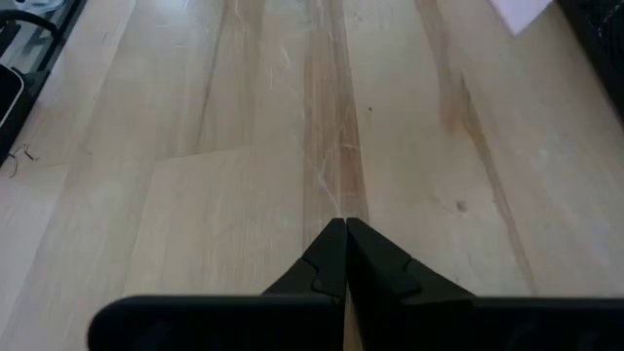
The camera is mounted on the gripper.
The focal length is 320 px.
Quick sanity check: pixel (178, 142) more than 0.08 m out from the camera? yes
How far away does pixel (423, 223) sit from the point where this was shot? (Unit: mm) 109 mm
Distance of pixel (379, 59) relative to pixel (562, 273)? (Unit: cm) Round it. 11 cm
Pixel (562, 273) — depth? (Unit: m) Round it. 0.10 m
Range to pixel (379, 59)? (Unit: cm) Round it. 15 cm
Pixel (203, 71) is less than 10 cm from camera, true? no
